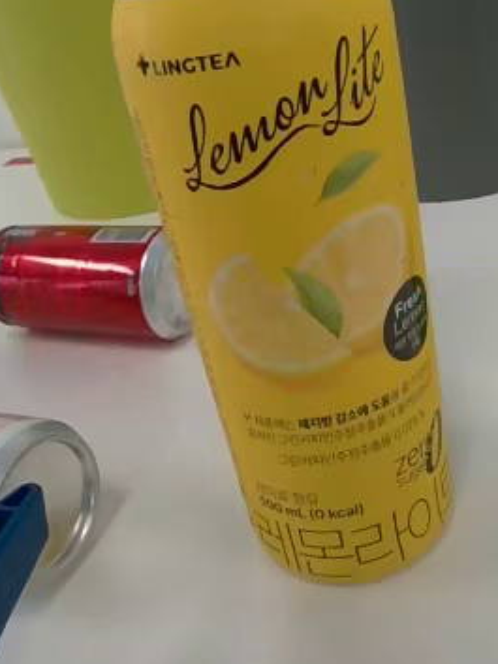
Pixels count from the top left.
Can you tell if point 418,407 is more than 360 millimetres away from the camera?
No

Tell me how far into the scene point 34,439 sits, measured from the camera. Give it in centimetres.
About 22.8 centimetres

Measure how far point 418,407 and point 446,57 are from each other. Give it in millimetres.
About 253 millimetres

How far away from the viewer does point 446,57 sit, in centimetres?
About 37.2 centimetres

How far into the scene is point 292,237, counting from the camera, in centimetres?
About 15.5 centimetres

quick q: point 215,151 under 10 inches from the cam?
Yes

